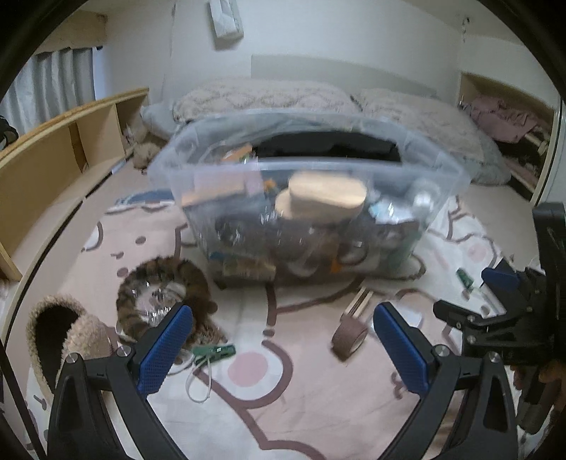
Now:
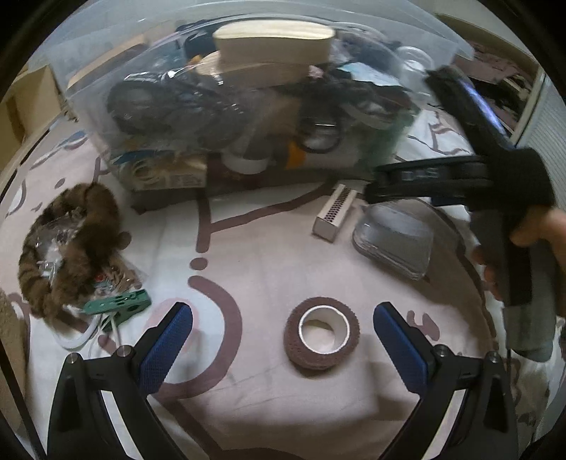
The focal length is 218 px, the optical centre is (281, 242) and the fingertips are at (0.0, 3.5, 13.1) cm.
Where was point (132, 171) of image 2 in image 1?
[224, 264]
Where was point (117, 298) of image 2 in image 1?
[214, 348]
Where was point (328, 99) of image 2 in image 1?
[359, 233]
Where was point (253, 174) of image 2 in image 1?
[306, 276]
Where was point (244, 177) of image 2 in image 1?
[300, 278]
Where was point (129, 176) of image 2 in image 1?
[220, 266]
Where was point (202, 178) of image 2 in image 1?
[272, 275]
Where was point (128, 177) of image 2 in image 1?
[219, 265]
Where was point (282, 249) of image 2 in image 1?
[321, 329]
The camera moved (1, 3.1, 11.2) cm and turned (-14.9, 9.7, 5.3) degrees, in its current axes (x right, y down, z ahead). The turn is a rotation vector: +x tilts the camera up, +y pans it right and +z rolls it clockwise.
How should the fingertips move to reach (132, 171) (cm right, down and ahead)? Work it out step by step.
Same point in image 1: (224, 264)
Lens distortion: too large to triangulate
Depth by eye ~ 15.5 cm
Right of the camera ~ -13.4 cm
Down from the camera ~ -6.4 cm
Offset = (right, down, depth) - fingertips = (-13.4, -6.4, 15.5) - (0.0, 3.5, 13.1) = (-13.4, -9.9, 2.4) cm
Between the fingers? no
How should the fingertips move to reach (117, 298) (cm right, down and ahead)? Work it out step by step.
Same point in image 1: (214, 348)
Lens distortion: too large to triangulate
Depth by eye ~ 11.8 cm
Right of the camera ~ -11.6 cm
Down from the camera ~ 3.9 cm
Offset = (right, down, depth) - fingertips = (-11.6, 3.9, 11.8) - (0.0, 3.5, 13.1) = (-11.6, 0.4, -1.3) cm
Between the fingers? no
